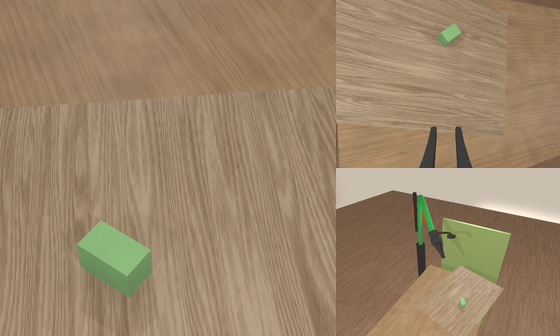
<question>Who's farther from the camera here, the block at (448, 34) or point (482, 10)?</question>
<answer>point (482, 10)</answer>
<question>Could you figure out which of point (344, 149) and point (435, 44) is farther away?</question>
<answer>point (435, 44)</answer>
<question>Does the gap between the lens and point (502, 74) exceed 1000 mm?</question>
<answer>no</answer>
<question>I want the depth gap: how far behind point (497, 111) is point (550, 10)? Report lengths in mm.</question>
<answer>roughly 181 mm</answer>
